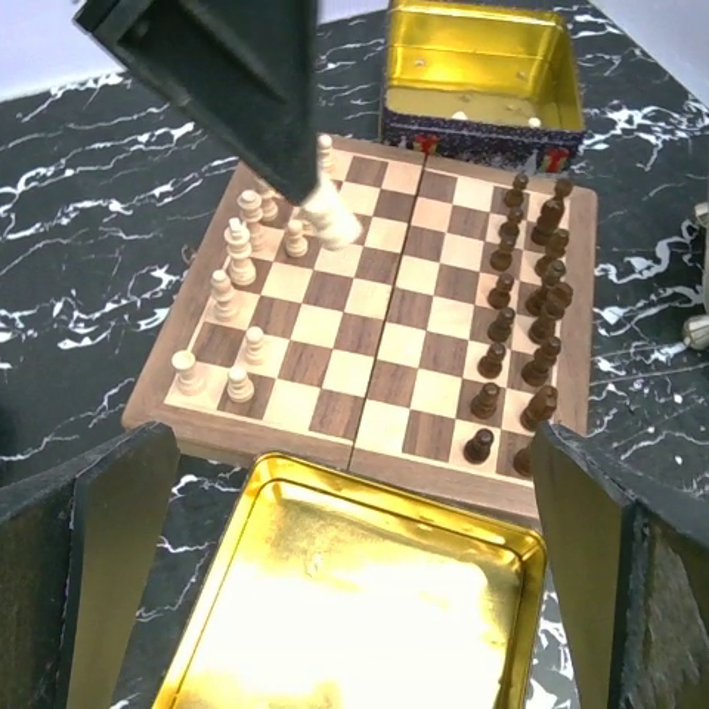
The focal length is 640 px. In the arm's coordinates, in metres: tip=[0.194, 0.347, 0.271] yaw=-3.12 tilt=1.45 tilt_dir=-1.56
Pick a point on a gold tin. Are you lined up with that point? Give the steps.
Gold tin: at (371, 597)
Where the gripper would land if it went straight down: (342, 635)
Error right in the image ≈ 0.017 m
Error up in the image ≈ 0.020 m
Image right, in the arm's axes = (cos(yaw), sin(yaw)) = (cos(-3.12), sin(-3.12)) = (-1.000, -0.022)
Image up, in the arm's axes = (-sin(yaw), cos(yaw)) = (0.022, -1.000)
Move = error right * image right + error up * image up = 0.017 * (-1.000, -0.022) + 0.020 * (0.022, -1.000) = (-0.017, -0.020) m
New position = tip + move = (0.194, 0.347) + (-0.017, -0.020) = (0.177, 0.327) m
Length of the move = sqrt((-0.017)^2 + (-0.020)^2) = 0.026 m
Lined up (within 0.02 m)? 0.026 >= 0.02, so no
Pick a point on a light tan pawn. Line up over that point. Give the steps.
Light tan pawn: at (188, 380)
Where the gripper would land if it went straight down: (342, 635)
Error right in the image ≈ -0.097 m
Error up in the image ≈ 0.139 m
Image right, in the arm's axes = (cos(yaw), sin(yaw)) = (cos(-3.12), sin(-3.12)) = (-1.000, -0.022)
Image up, in the arm's axes = (-sin(yaw), cos(yaw)) = (0.022, -1.000)
Move = error right * image right + error up * image up = -0.097 * (-1.000, -0.022) + 0.139 * (0.022, -1.000) = (0.100, -0.137) m
New position = tip + move = (0.194, 0.347) + (0.100, -0.137) = (0.294, 0.210) m
Length of the move = sqrt(0.100^2 + (-0.137)^2) = 0.170 m
Lined up to begin with (within 0.02 m)? 0.170 >= 0.02, so no
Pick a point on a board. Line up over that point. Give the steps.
Board: at (371, 313)
Where the gripper would land if it went straight down: (342, 635)
Error right in the image ≈ 0.016 m
Error up in the image ≈ 0.203 m
Image right, in the arm's axes = (cos(yaw), sin(yaw)) = (cos(-3.12), sin(-3.12)) = (-1.000, -0.022)
Image up, in the arm's axes = (-sin(yaw), cos(yaw)) = (0.022, -1.000)
Move = error right * image right + error up * image up = 0.016 * (-1.000, -0.022) + 0.203 * (0.022, -1.000) = (-0.012, -0.203) m
New position = tip + move = (0.194, 0.347) + (-0.012, -0.203) = (0.182, 0.144) m
Length of the move = sqrt((-0.012)^2 + (-0.203)^2) = 0.203 m
Lined up to begin with (within 0.02 m)? 0.203 >= 0.02, so no
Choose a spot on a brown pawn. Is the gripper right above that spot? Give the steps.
Brown pawn: at (480, 443)
Where the gripper would land if it went straight down: (342, 635)
Error right in the image ≈ 0.080 m
Error up in the image ≈ 0.097 m
Image right, in the arm's axes = (cos(yaw), sin(yaw)) = (cos(-3.12), sin(-3.12)) = (-1.000, -0.022)
Image up, in the arm's axes = (-sin(yaw), cos(yaw)) = (0.022, -1.000)
Move = error right * image right + error up * image up = 0.080 * (-1.000, -0.022) + 0.097 * (0.022, -1.000) = (-0.078, -0.099) m
New position = tip + move = (0.194, 0.347) + (-0.078, -0.099) = (0.116, 0.248) m
Length of the move = sqrt((-0.078)^2 + (-0.099)^2) = 0.126 m
Lined up (within 0.02 m)? 0.126 >= 0.02, so no
